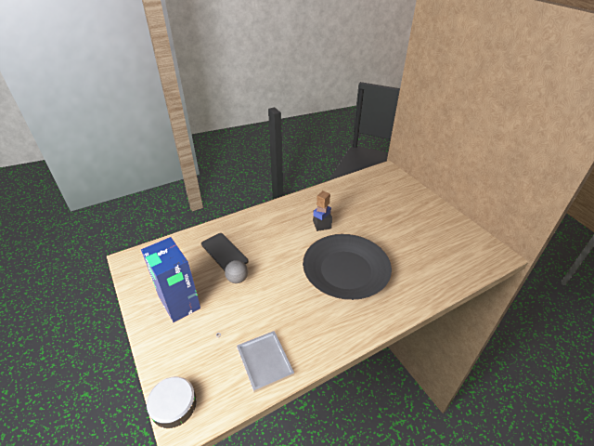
| the plate at (347, 267) distance to camera | 39.0 inches |
| point-to-point distance the can at (172, 402)–the plate at (347, 267) | 20.0 inches |
| the ball at (236, 271) compared to point (176, 410), nearer | point (176, 410) |
| point (191, 410)-the phone at (223, 250) closer to camera | point (191, 410) |
| the can at (172, 402) distance to camera | 27.6 inches |
